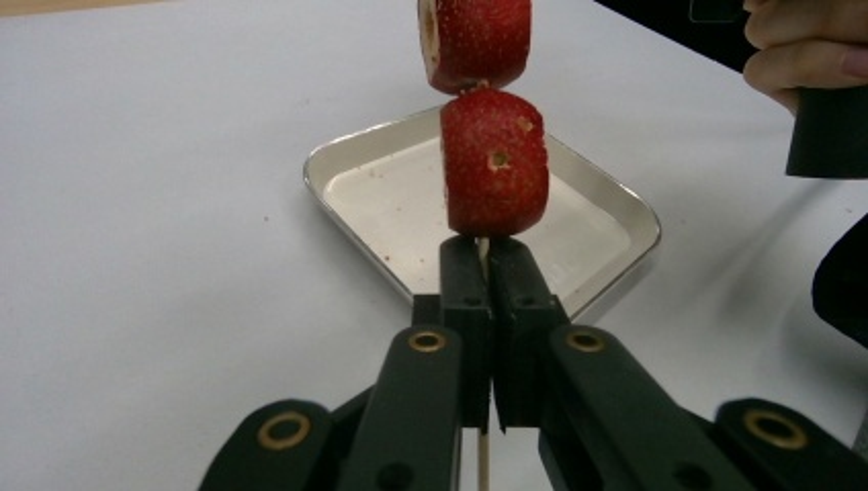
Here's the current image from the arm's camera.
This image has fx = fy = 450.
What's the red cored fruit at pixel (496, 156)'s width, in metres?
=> about 0.020 metres
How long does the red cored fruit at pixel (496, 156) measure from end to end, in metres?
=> about 0.031 metres
